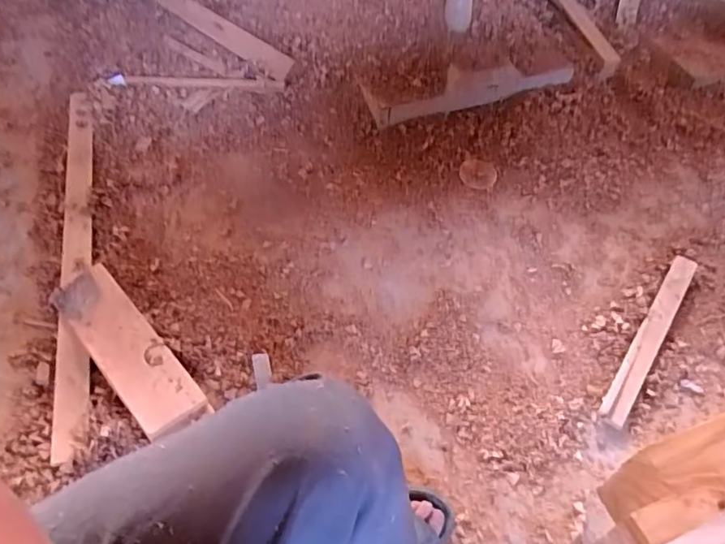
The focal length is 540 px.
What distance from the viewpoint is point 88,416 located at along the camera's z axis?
2.977 feet

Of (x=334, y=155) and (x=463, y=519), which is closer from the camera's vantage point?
(x=463, y=519)

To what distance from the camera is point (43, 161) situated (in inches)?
50.52

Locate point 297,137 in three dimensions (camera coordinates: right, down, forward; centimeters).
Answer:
(-17.2, -35.6, 144.7)

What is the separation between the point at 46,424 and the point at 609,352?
1008 millimetres

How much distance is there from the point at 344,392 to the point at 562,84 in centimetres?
145.5

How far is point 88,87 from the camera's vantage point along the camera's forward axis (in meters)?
1.499

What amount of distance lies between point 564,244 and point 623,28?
107.3 centimetres

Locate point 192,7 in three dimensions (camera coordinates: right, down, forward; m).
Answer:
(-0.519, -0.808, 1.674)

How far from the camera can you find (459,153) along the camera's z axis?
4.606ft

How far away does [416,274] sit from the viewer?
3.864 feet

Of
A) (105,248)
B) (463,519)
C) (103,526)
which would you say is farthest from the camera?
(105,248)

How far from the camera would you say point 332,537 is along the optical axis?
0.397 m

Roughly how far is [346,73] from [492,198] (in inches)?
21.80

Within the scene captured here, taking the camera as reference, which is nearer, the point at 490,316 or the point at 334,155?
the point at 490,316

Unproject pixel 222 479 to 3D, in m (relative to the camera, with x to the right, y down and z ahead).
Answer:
(-0.094, 0.140, 0.368)

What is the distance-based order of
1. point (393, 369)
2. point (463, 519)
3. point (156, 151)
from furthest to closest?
point (156, 151) → point (393, 369) → point (463, 519)

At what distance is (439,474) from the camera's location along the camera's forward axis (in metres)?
0.875

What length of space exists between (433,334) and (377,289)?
0.162 m

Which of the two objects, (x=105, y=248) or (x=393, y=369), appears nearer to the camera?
(x=393, y=369)

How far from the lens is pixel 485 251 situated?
1.211 meters

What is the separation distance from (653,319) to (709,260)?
26.9cm

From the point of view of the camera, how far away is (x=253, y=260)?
117.6 cm
